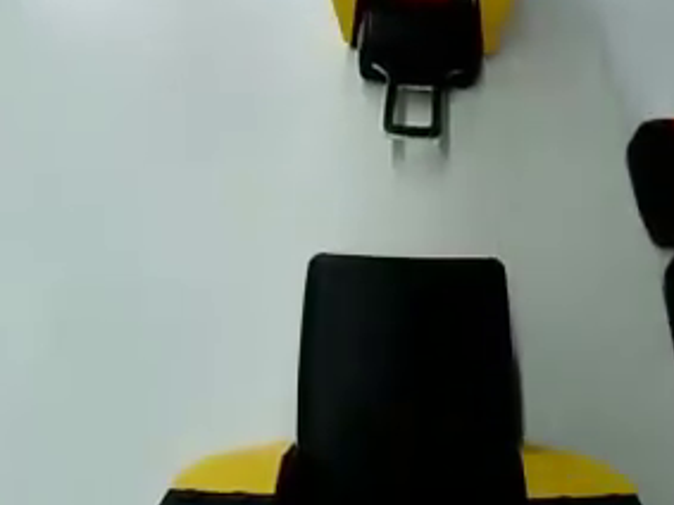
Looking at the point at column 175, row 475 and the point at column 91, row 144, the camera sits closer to the point at column 175, row 475.
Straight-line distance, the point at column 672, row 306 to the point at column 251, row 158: 15.9 centimeters.
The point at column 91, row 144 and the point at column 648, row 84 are 26.2 centimeters apart.
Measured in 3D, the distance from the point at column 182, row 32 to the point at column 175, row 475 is 22.1 centimeters.
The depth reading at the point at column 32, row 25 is 29.2 centimeters.
